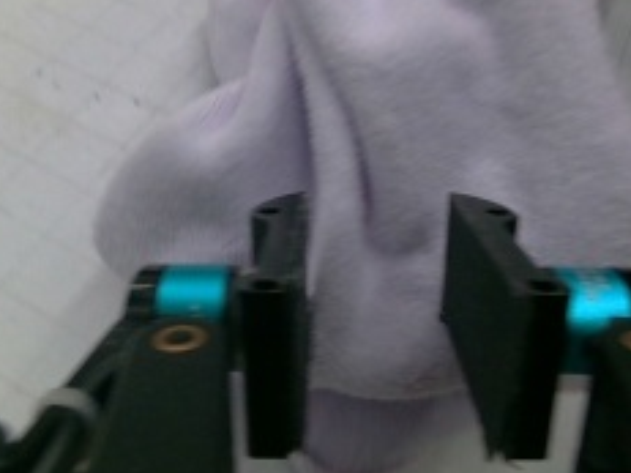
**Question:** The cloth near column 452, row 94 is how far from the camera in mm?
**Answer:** about 130mm

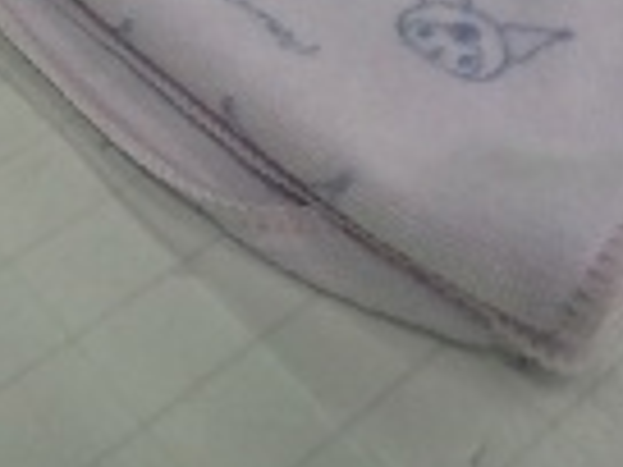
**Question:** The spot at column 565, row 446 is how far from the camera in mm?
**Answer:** about 155mm

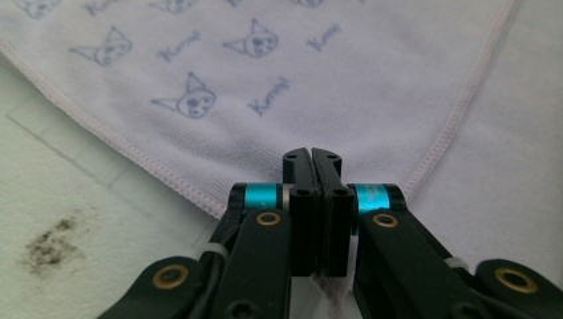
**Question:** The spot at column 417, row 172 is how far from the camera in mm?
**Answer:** about 128mm

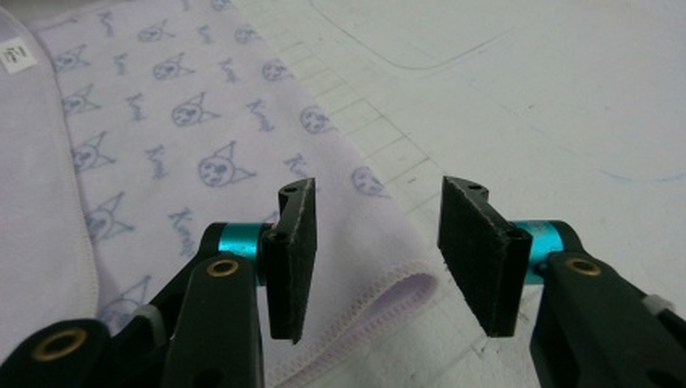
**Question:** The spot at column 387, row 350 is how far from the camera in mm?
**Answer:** about 129mm

